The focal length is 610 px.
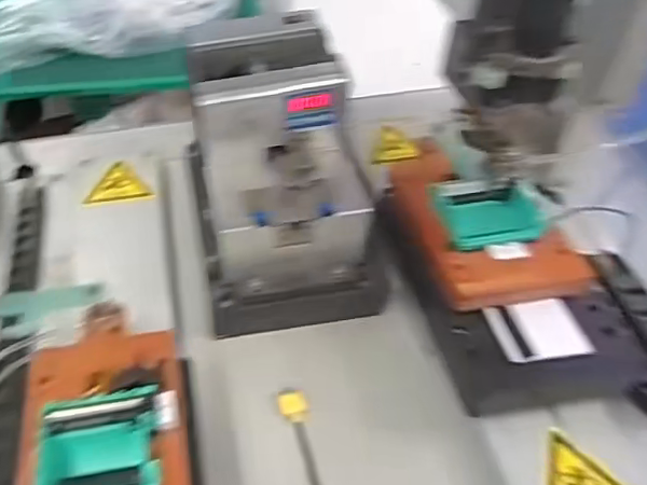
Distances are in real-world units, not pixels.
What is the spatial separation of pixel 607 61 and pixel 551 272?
0.663 feet

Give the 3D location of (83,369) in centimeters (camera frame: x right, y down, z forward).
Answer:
(-16.8, 8.8, 41.6)

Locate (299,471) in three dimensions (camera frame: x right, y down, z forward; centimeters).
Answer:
(-2.2, 16.4, 47.3)

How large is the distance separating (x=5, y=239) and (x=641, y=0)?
1.972 ft

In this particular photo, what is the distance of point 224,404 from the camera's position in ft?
1.649

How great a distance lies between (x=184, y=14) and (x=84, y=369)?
0.848m

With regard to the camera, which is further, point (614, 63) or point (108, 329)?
point (614, 63)

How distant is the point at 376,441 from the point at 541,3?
327mm

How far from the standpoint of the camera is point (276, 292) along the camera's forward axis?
0.513m

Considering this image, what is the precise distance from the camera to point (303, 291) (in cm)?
51.7

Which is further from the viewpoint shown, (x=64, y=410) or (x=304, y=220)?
(x=304, y=220)

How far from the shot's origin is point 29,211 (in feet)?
1.968

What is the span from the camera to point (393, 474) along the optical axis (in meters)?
0.474

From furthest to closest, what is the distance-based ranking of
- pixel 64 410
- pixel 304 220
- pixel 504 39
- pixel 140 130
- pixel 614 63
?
pixel 140 130, pixel 614 63, pixel 304 220, pixel 504 39, pixel 64 410

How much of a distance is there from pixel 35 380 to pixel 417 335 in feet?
1.015

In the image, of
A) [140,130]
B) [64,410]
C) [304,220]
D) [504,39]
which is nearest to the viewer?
[64,410]

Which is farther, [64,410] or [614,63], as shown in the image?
[614,63]

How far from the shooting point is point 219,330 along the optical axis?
0.523m

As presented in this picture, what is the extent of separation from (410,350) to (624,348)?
0.150m

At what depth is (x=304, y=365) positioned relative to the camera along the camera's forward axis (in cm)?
53.5

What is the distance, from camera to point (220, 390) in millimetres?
508

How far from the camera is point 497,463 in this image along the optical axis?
47.0 centimetres

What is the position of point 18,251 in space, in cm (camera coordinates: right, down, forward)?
(-29.6, 1.0, 55.9)
